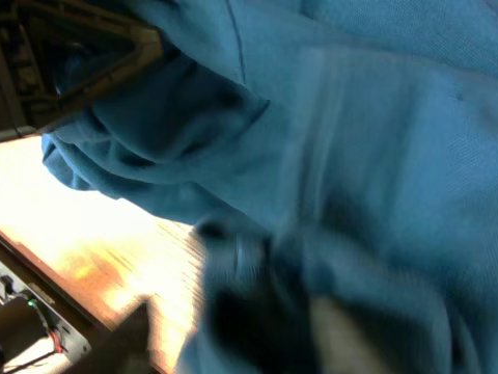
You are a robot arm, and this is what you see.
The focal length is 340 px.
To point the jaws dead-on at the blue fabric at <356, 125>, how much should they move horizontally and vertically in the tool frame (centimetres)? right 5.6cm, then up 2.9cm
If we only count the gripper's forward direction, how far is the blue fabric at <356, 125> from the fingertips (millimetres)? 94mm
